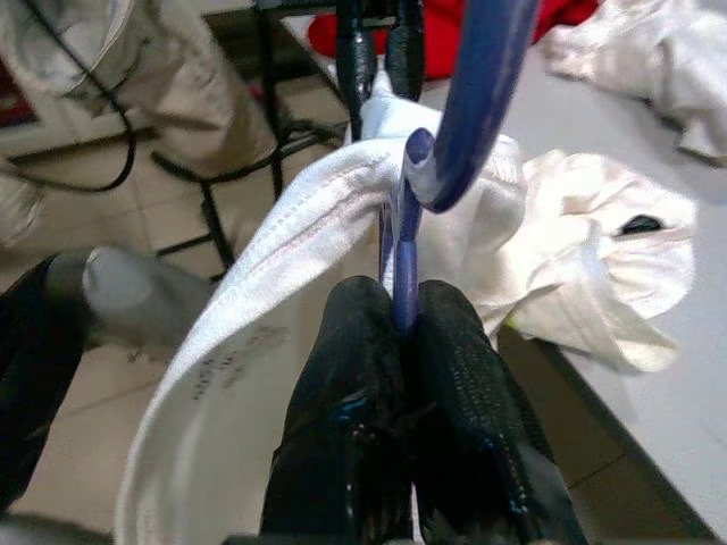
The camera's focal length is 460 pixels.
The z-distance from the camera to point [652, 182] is 15 in.
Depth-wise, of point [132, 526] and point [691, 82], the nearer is point [132, 526].
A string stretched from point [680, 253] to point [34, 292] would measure 21 in.
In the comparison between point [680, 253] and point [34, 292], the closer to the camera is point [680, 253].
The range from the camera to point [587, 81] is 18 in.
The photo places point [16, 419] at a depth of 13 in.
